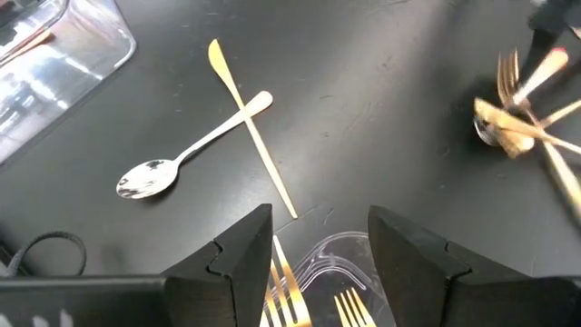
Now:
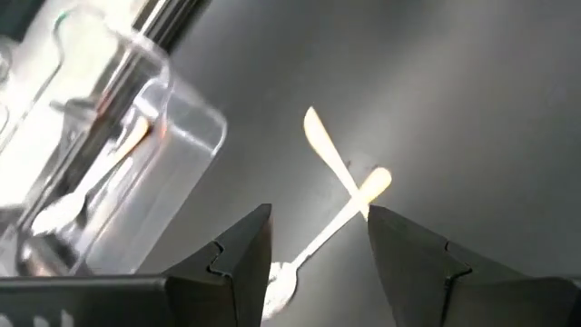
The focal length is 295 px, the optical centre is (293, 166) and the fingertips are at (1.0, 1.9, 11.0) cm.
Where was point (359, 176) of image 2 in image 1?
[248, 95]
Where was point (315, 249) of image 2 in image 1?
[202, 145]
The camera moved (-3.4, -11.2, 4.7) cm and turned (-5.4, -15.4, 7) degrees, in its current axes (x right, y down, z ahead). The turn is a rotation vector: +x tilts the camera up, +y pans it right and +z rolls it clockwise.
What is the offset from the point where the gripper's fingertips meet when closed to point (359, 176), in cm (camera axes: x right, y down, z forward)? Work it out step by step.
Match in image 1: (248, 95)
Lens distortion: small
With the camera's turn undone = (248, 95) rotated by (5.4, 15.4, -7) degrees = (317, 67)
Shift in y = 67 - 176 = -109 px
Pixels from centre = 67 - 166 = -99 px
Depth = (focal length * move down - pixels from centre * move ahead) / shift = (295 * (-11.2) - (-99) * 4.7) / (-109) = (-3304 - (-465.3)) / (-109) = -2838.7 / (-109) = 26.0 cm
Right of the camera = (x - centre x) * depth / focal length = (359 - 293) * 26.0 / 295 = 5.8 cm
Down from the camera = (y - centre y) * depth / focal length = (176 - 166) * 26.0 / 295 = 0.9 cm
Offset = (right, down, depth) - fingertips = (5.8, 0.9, 26.0) - (1.0, 1.9, 11.0) = (4.8, -1.0, 15.0) cm
Is that point where the fingertips would close? no
